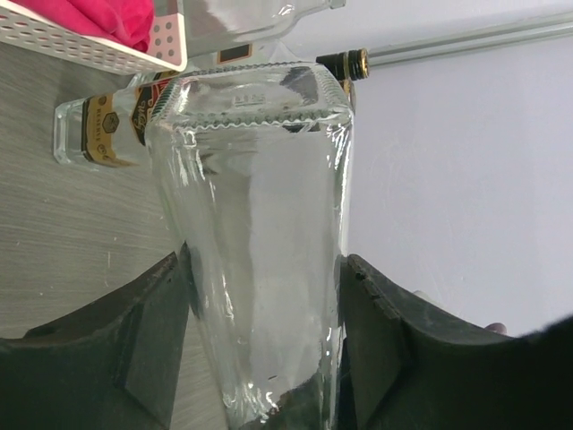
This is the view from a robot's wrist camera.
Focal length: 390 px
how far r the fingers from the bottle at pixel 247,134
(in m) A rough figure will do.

0.06 meters

